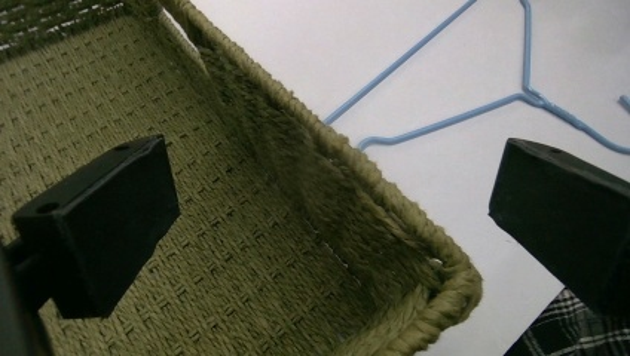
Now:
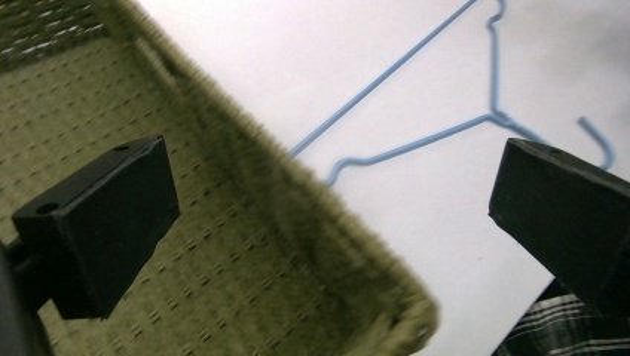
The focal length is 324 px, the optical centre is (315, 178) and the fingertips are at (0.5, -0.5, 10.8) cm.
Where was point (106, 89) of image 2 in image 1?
[129, 67]
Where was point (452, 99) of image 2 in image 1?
[481, 78]
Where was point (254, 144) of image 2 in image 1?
[286, 111]
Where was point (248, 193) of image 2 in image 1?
[272, 169]
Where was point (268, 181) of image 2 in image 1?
[295, 153]
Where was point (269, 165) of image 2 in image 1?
[299, 134]
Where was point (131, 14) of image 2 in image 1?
out of view
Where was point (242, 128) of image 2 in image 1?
[274, 93]
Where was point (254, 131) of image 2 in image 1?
[287, 96]
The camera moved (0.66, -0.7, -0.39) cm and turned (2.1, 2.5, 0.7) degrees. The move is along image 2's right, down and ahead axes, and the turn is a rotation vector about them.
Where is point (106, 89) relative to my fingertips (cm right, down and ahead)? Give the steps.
Same point in image 1: (129, 67)
Lens distortion: small
Corrected for the turn = (129, 67) rotated by (-2.1, -2.5, -0.7) degrees = (111, 80)
Shift in y = 80 - 89 = -9 px, too small to triangulate
Depth ~ 27.9 cm
Right of the camera ~ -18.2 cm
Down from the camera ~ -7.7 cm
Offset = (right, down, depth) - fingertips = (-18.2, -7.7, 27.9) - (0.5, -0.5, 10.8) = (-18.7, -7.2, 17.1) cm
Is that point where the fingertips would close? no
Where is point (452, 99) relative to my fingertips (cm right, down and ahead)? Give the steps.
Same point in image 1: (481, 78)
Lens distortion: small
Corrected for the turn = (481, 78) rotated by (-2.1, -2.5, -0.7) degrees = (461, 91)
Shift in x = 461 - 452 = 9 px, too small to triangulate
Depth ~ 30.0 cm
Right of the camera = (x - centre x) * depth / focal length = (452 - 315) * 30.0 / 324 = 12.7 cm
Down from the camera = (y - centre y) * depth / focal length = (99 - 178) * 30.0 / 324 = -7.3 cm
Offset = (right, down, depth) - fingertips = (12.7, -7.3, 30.0) - (0.5, -0.5, 10.8) = (12.2, -6.8, 19.2) cm
Is that point where the fingertips would close? no
